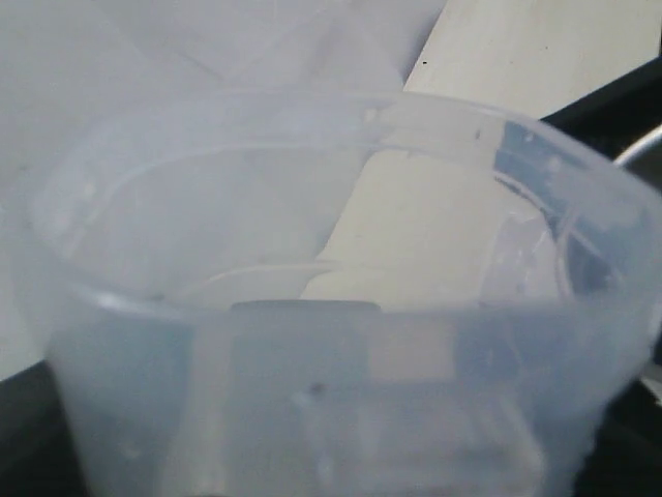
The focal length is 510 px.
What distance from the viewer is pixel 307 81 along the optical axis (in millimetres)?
550

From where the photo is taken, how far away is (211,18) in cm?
48.5

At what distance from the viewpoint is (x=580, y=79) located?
392 mm

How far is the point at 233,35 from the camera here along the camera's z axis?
49.8cm

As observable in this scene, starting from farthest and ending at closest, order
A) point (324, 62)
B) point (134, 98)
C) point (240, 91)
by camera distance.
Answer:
point (324, 62)
point (240, 91)
point (134, 98)

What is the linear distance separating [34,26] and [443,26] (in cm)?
49.0

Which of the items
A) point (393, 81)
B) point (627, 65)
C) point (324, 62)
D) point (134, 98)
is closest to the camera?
point (627, 65)

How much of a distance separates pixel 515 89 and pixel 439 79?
0.14m

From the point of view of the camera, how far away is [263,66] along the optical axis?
51.5 cm

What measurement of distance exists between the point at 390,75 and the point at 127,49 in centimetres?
33.1

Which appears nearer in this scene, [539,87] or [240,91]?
[539,87]

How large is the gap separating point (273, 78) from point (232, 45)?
5.1cm

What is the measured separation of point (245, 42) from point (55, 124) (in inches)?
8.06

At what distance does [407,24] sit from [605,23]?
1.020ft

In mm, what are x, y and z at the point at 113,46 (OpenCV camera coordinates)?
(-175, -145, 417)

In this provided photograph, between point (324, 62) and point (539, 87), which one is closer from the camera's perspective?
point (539, 87)

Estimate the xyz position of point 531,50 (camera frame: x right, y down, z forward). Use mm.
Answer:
(186, -161, 473)

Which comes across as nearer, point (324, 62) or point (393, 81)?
point (324, 62)

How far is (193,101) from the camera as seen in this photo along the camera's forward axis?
0.45 meters

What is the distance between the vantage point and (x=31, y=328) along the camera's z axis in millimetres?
343

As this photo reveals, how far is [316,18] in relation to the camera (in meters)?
0.58

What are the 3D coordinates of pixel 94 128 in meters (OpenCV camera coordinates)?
(-0.181, -0.074, 0.396)

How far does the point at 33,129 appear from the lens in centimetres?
36.8
